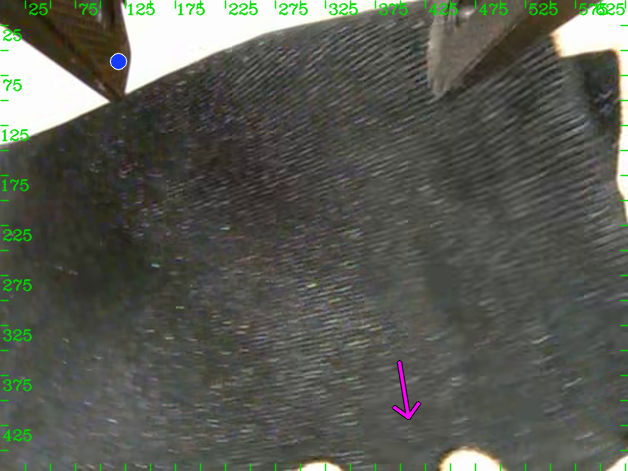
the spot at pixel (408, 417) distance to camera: 9 inches.
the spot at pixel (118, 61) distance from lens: 3 inches.
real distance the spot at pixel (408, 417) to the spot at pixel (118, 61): 8 inches.
